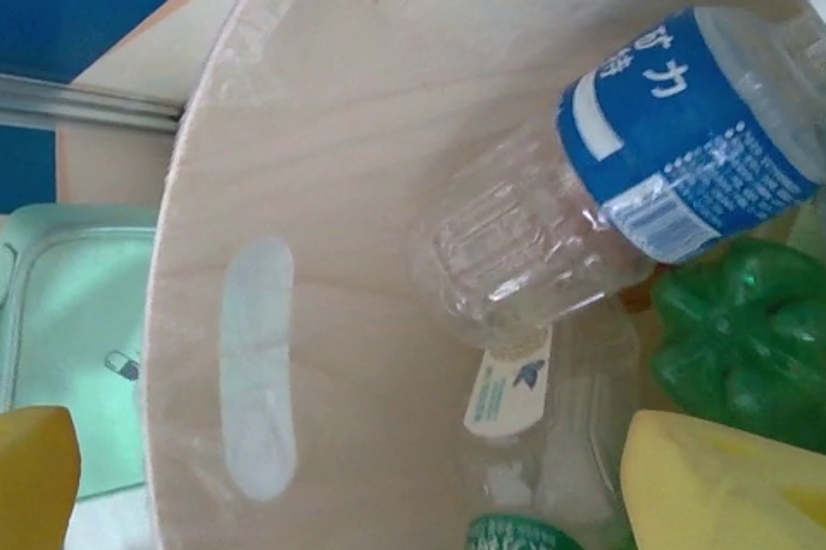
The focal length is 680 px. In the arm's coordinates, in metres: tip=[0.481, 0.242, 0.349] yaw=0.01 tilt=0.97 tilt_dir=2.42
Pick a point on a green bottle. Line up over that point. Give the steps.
Green bottle: at (742, 338)
Spot straight below the gripper: (741, 355)
Error right in the image ≈ 0.001 m
Error up in the image ≈ 0.005 m
Image right, in the arm's axes = (cos(yaw), sin(yaw)) = (cos(0.01), sin(0.01)) = (1.000, 0.010)
Image up, in the arm's axes = (-sin(yaw), cos(yaw)) = (-0.010, 1.000)
Move = error right × image right + error up × image up = 0.001 × (1.000, 0.010) + 0.005 × (-0.010, 1.000) = (0.001, 0.005) m
Goal = tip + move = (0.481, 0.242) + (0.001, 0.005) = (0.482, 0.247) m
Distance to move = √(0.001² + 0.005²) = 0.005 m
Lined up before moving (within 0.02 m)? 0.005 < 0.02, so yes
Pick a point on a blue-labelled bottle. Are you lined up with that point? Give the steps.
Blue-labelled bottle: at (656, 140)
Spot straight below the gripper: (741, 355)
Error right in the image ≈ -0.002 m
Error up in the image ≈ 0.058 m
Image right, in the arm's axes = (cos(yaw), sin(yaw)) = (cos(0.01), sin(0.01)) = (1.000, 0.010)
Image up, in the arm's axes = (-sin(yaw), cos(yaw)) = (-0.010, 1.000)
Move = error right × image right + error up × image up = -0.002 × (1.000, 0.010) + 0.058 × (-0.010, 1.000) = (-0.003, 0.058) m
Goal = tip + move = (0.481, 0.242) + (-0.003, 0.058) = (0.478, 0.300) m
Distance to move = √((-0.003)² + 0.058²) = 0.058 m
Lined up (within 0.02 m)? 0.058 ≥ 0.02, so no
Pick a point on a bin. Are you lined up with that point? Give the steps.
Bin: at (312, 131)
Spot straight below the gripper: (741, 355)
Error right in the image ≈ -0.095 m
Error up in the image ≈ 0.069 m
Image right, in the arm's axes = (cos(yaw), sin(yaw)) = (cos(0.01), sin(0.01)) = (1.000, 0.010)
Image up, in the arm's axes = (-sin(yaw), cos(yaw)) = (-0.010, 1.000)
Move = error right × image right + error up × image up = -0.095 × (1.000, 0.010) + 0.069 × (-0.010, 1.000) = (-0.096, 0.068) m
Goal = tip + move = (0.481, 0.242) + (-0.096, 0.068) = (0.385, 0.310) m
Distance to move = √((-0.096)² + 0.068²) = 0.118 m
Lined up (within 0.02 m)? 0.118 ≥ 0.02, so no
